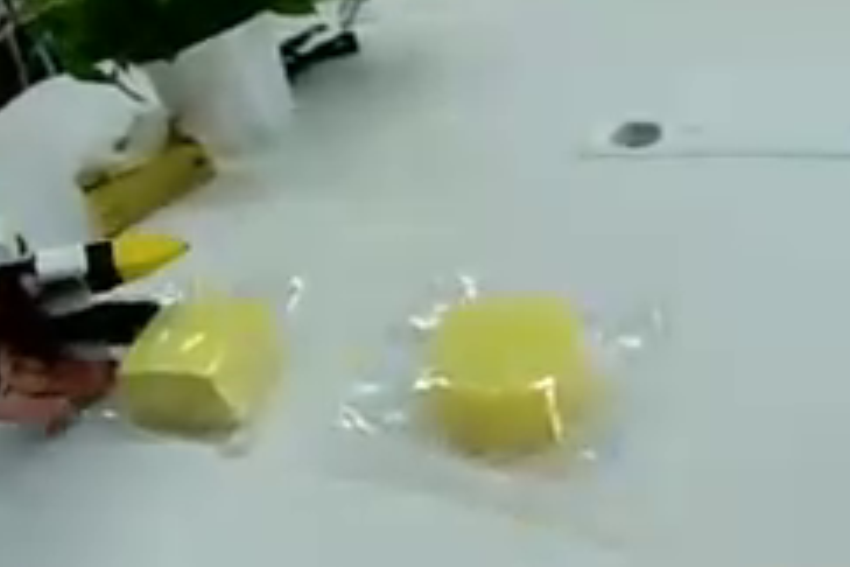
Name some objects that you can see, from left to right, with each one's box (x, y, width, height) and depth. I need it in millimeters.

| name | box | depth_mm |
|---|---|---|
| yellow box | [80, 136, 133, 102] | 697 |
| yellow sponge in plastic | [115, 298, 168, 136] | 410 |
| yellow sponge in plastic | [420, 294, 182, 161] | 337 |

